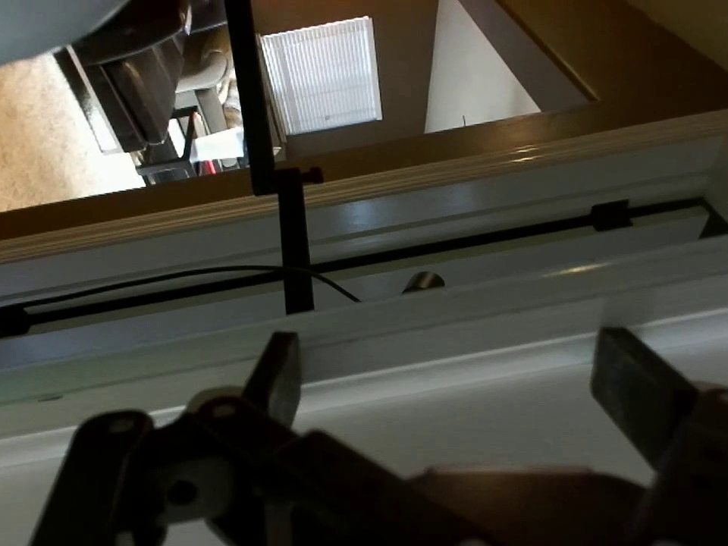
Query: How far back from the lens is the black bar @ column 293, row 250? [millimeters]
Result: Around 518 mm
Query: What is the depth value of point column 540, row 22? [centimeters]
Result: Around 198.2 cm
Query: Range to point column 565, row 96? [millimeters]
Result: Around 1712 mm
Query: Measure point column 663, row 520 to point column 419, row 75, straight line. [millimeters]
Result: Around 4111 mm
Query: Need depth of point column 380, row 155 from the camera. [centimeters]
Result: Around 138.1 cm
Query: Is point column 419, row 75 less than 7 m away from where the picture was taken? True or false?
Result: True
